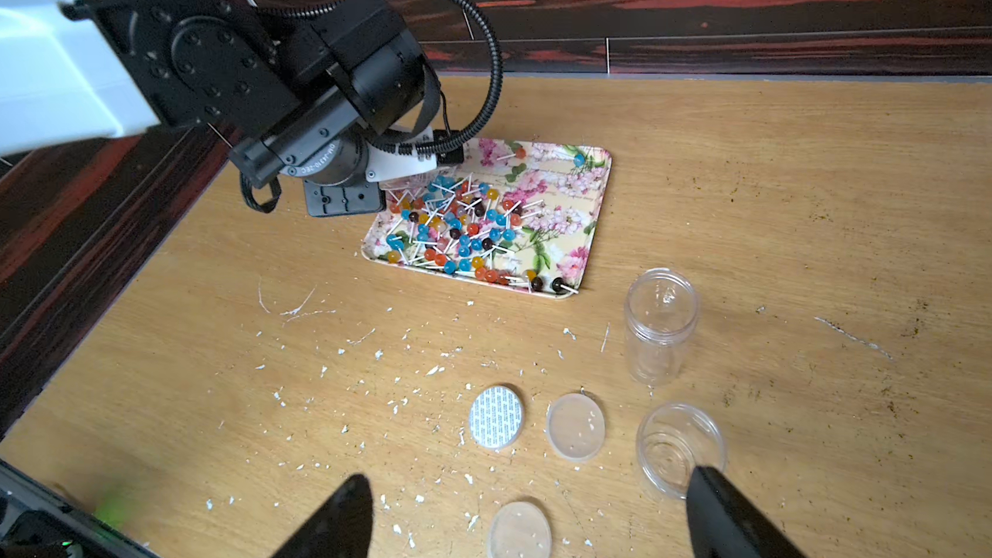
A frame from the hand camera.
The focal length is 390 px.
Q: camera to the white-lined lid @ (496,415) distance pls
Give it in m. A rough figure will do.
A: Somewhere near 0.38m.
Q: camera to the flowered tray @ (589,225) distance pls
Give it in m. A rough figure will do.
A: Somewhere near 0.47m.
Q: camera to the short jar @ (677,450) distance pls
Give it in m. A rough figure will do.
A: Somewhere near 0.34m.
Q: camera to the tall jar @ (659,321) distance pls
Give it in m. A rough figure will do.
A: Somewhere near 0.30m.
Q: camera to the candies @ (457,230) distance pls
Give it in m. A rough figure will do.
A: Somewhere near 0.51m.
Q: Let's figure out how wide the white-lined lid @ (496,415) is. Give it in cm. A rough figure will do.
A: 5cm, roughly.
